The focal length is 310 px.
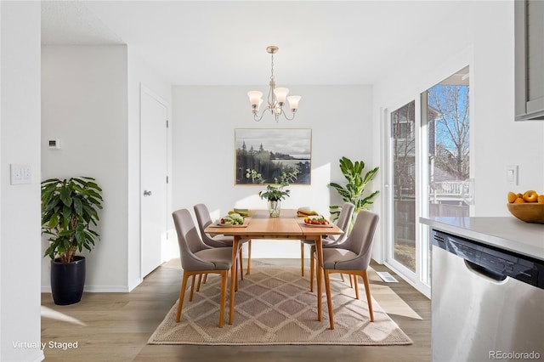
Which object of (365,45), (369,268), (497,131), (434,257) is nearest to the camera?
(434,257)

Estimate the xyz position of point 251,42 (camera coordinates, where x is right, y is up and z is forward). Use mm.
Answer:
(-214, 1422, 3230)

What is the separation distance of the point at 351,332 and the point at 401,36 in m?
2.72

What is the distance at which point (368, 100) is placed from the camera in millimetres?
4676

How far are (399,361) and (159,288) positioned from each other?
2408 mm

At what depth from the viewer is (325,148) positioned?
15.4ft

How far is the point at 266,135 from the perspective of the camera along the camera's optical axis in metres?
4.71

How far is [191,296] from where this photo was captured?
2922 mm

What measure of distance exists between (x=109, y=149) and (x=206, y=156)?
1.66 metres

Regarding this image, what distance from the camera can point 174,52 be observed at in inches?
137

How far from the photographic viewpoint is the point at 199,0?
2.47 metres

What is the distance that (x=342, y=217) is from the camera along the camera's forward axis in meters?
3.51

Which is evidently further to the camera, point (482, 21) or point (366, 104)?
point (366, 104)

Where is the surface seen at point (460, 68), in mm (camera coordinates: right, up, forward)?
(1502, 898, 2502)

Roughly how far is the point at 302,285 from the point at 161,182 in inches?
91.1

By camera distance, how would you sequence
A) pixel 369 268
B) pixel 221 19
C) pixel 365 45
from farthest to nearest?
1. pixel 369 268
2. pixel 365 45
3. pixel 221 19

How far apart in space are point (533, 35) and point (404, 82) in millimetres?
2416

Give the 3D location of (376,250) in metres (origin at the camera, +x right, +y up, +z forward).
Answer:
(1.47, -0.97, 4.41)

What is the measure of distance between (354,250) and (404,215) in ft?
3.94

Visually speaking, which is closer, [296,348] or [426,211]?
[296,348]

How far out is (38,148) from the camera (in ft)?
6.41

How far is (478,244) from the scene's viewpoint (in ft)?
3.72

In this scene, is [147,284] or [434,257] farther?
[147,284]
